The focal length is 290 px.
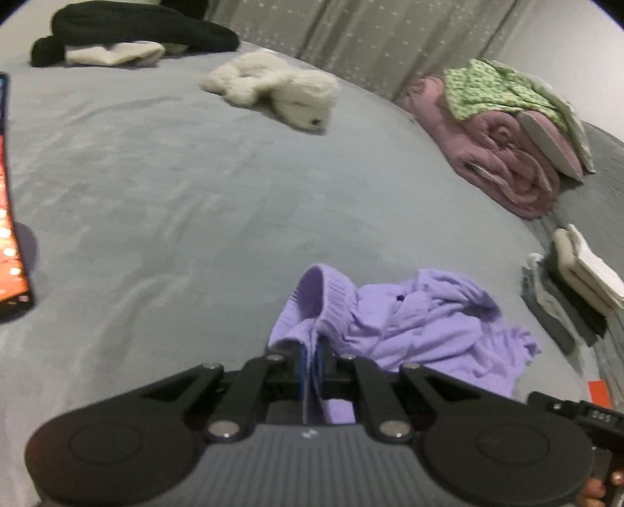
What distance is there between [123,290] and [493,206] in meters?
1.010

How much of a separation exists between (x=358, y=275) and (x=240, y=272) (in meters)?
0.124

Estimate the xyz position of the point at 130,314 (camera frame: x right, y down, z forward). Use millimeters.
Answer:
(-124, 28, 172)

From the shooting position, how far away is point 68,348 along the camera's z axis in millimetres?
136

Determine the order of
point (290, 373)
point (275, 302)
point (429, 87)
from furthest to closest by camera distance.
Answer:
point (429, 87) → point (275, 302) → point (290, 373)

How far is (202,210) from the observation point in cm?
26.3

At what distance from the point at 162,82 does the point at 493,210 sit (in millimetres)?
964

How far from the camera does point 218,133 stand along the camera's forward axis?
37.0 cm

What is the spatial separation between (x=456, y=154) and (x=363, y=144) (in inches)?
18.58

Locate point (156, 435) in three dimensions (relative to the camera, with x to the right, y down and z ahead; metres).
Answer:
(-0.036, 0.038, 0.054)

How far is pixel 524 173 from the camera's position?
820 mm

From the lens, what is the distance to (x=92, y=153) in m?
0.243

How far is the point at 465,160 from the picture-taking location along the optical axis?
831 millimetres

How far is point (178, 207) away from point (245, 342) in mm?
146

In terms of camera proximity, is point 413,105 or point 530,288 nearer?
point 530,288

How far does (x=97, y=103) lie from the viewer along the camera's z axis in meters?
0.307

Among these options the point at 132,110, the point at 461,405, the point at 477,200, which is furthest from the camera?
the point at 477,200

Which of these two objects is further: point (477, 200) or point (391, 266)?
point (477, 200)

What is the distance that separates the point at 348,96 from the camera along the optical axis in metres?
0.920

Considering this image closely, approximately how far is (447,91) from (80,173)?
4.194ft

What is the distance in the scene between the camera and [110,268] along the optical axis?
0.606ft

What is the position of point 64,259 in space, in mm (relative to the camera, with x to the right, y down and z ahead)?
(-192, -11, 168)

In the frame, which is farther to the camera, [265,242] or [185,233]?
[265,242]
